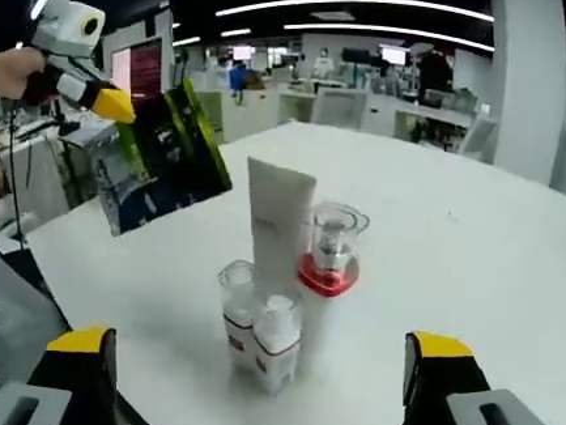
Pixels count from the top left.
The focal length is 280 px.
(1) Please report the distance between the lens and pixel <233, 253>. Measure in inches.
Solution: 16.0 inches
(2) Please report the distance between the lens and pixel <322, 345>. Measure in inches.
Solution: 10.6 inches
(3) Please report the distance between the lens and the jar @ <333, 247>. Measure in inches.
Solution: 6.8 inches
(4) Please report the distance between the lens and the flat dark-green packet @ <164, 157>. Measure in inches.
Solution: 9.9 inches
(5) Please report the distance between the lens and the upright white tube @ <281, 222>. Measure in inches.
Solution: 7.8 inches
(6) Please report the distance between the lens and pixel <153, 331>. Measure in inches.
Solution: 10.5 inches
